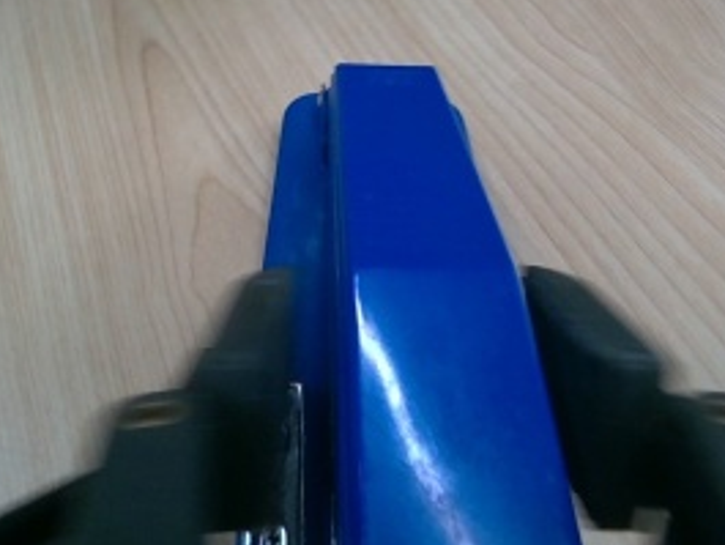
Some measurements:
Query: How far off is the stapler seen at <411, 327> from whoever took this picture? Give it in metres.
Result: 0.073 metres from the camera.
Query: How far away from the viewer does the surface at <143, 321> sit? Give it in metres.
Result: It's roughly 0.133 metres from the lens.
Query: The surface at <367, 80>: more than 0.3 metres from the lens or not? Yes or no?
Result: No
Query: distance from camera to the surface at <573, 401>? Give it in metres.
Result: Around 0.074 metres.
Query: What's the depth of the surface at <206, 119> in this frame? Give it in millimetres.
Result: Looks like 168 millimetres.
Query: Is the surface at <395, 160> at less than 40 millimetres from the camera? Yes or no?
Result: No
